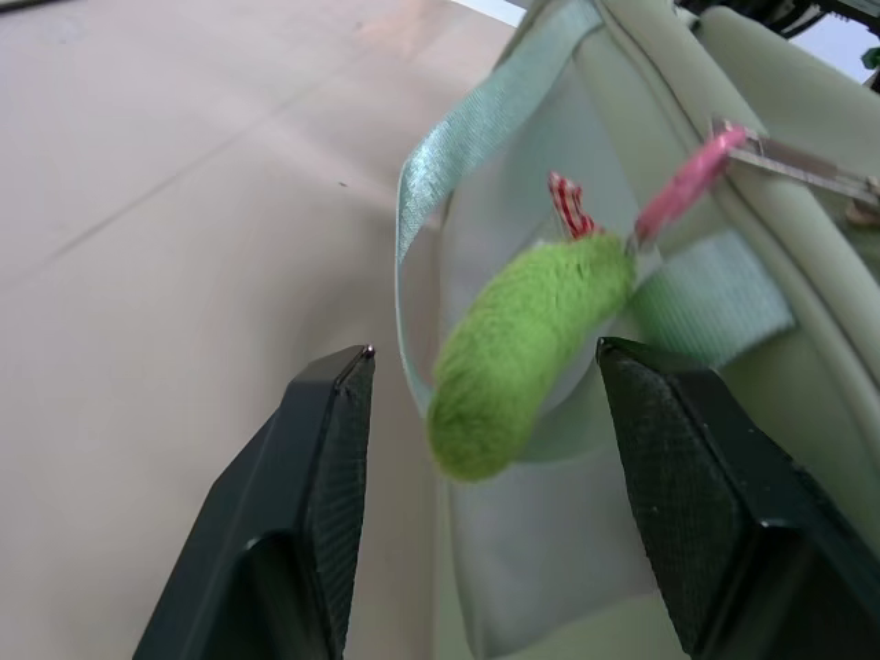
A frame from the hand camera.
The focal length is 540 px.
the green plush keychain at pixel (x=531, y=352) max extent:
4.8 centimetres
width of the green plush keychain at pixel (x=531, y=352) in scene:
1.9 centimetres
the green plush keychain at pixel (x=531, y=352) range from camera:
8.2 centimetres
